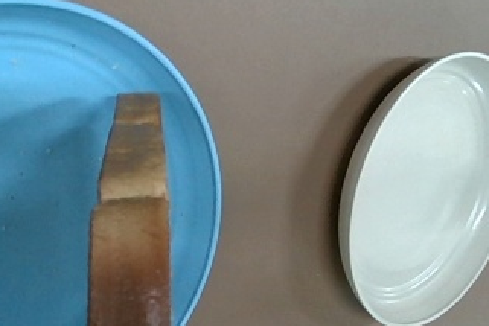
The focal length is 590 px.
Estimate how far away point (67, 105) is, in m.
0.259
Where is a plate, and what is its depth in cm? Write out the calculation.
Position in the image: (431, 177)
Opposite edges: (384, 324), (474, 52)
Size in the image = √((474 - 384)² + (324 - 52)²) = 287 px
Real size ≈ 19.4 cm
Depth = focal length · real size / size in the image = 590 · 19.4 / 287 = 39.9 cm
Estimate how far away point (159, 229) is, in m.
0.146
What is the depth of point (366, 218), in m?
0.398
